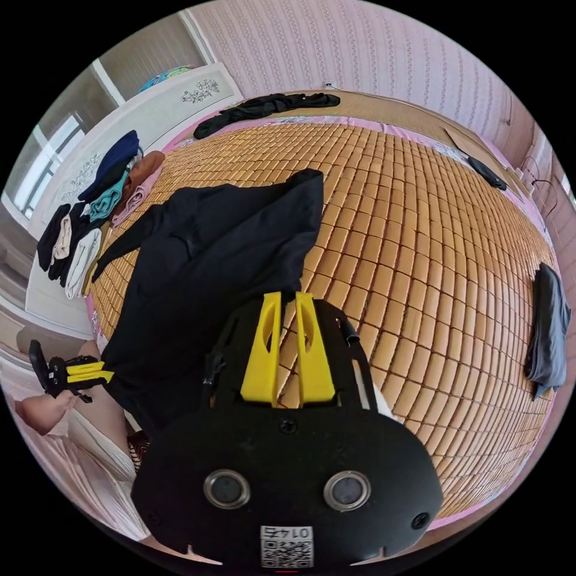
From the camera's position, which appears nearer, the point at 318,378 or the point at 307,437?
the point at 307,437

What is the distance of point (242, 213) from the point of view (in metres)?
0.294

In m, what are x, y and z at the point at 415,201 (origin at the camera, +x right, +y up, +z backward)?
(0.237, 0.168, -0.227)

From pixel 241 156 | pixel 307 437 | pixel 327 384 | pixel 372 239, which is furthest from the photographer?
pixel 241 156

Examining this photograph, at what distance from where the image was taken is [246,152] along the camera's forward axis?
397mm

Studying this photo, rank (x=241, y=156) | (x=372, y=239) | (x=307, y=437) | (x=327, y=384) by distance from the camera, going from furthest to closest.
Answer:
(x=241, y=156)
(x=372, y=239)
(x=327, y=384)
(x=307, y=437)

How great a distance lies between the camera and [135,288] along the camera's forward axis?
0.946 feet

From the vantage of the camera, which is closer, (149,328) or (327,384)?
(327,384)

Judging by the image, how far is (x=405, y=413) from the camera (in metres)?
0.137

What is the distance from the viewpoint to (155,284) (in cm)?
27.9

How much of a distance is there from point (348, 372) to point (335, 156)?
43.3 centimetres

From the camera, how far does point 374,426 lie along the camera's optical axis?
0.041m

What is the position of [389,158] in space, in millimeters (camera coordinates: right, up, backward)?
(246, 320, -279)

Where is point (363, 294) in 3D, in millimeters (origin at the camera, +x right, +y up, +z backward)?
(97, -1, -199)

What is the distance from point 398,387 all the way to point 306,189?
0.305 m

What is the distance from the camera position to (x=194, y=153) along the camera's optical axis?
52.7 centimetres

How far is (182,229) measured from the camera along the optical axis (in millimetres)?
313

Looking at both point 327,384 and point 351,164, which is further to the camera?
point 351,164

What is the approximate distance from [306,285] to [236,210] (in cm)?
21.2

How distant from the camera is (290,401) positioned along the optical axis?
0.572ft

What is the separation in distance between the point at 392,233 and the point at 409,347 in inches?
6.38

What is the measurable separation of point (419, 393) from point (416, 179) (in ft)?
1.288

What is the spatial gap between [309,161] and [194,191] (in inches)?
10.95
